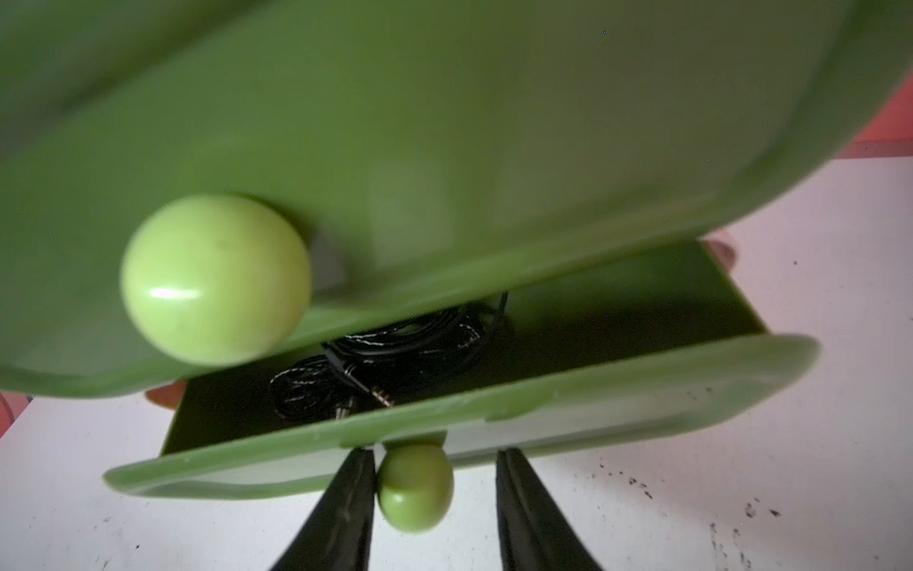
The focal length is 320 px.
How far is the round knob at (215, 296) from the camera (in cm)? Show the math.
Actual size ≈ 2.3 cm
Opposite edges: (214, 365), (217, 195)
Size in pixels = √((217 − 214)² + (365 − 195)²) = 170 px
Depth = focal length × actual size ÷ size in pixels = 320 × 2.3 ÷ 170 = 4.3 cm
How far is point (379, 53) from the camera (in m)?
0.04
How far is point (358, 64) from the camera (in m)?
0.04
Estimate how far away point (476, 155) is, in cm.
4.7
